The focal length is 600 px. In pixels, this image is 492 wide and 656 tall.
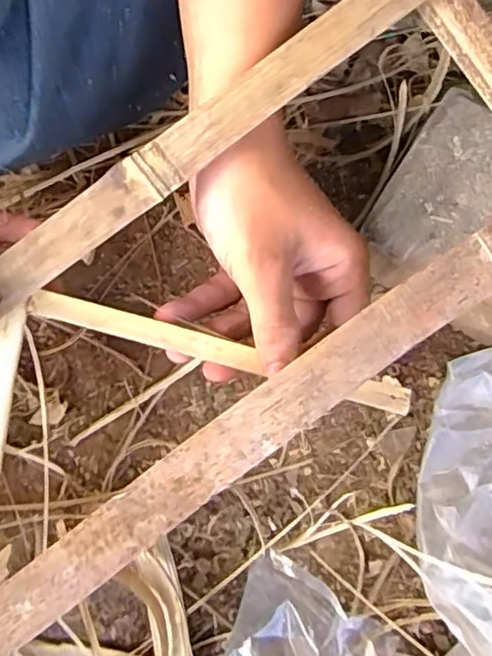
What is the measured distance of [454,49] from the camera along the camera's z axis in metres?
0.248

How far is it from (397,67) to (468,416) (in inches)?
8.63

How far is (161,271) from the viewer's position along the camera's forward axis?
34.5 centimetres

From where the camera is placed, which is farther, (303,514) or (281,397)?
(303,514)

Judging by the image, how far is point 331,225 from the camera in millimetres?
261

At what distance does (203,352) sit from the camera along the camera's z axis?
10.40 inches

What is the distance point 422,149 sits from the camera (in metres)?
0.300

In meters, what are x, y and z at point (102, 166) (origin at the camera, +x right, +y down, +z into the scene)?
(-0.084, -0.095, 0.351)

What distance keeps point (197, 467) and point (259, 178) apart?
0.122m

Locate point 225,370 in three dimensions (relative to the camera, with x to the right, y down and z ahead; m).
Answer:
(-0.009, 0.019, 0.271)

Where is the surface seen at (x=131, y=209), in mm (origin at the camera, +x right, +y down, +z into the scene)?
(-47, -49, 248)

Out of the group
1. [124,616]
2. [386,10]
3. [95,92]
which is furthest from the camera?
[124,616]

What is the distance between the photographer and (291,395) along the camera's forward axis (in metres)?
0.246

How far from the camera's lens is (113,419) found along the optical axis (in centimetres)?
33.5

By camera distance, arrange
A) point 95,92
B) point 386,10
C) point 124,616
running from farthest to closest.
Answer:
point 124,616, point 95,92, point 386,10

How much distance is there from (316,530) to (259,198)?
184 mm

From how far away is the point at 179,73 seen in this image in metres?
0.331

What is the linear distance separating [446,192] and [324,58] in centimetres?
9.6

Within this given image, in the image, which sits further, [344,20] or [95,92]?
[95,92]

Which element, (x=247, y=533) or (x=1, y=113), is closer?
(x=1, y=113)

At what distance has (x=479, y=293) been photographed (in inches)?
9.42

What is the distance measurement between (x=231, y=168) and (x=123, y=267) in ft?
0.398

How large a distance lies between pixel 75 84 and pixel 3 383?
0.457 feet
